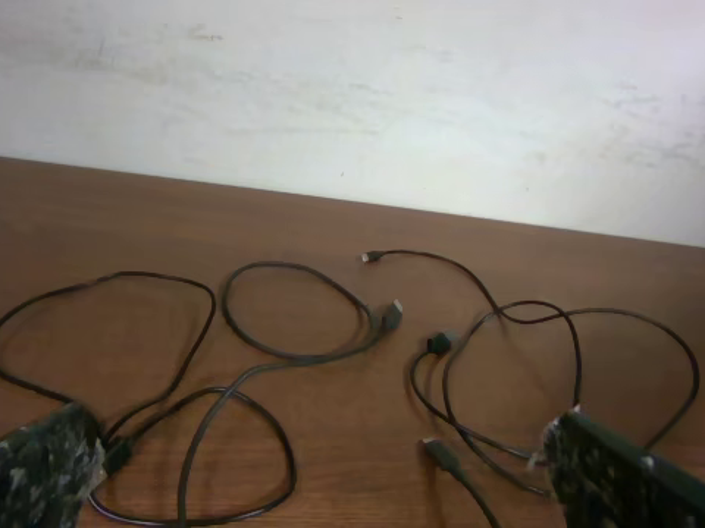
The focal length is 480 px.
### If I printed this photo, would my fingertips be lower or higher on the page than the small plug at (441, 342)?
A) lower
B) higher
A

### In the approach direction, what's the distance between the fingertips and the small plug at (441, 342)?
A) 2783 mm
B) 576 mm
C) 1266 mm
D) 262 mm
D

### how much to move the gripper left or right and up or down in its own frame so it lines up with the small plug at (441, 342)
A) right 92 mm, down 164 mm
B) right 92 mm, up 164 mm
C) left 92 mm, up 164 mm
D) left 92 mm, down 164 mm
A

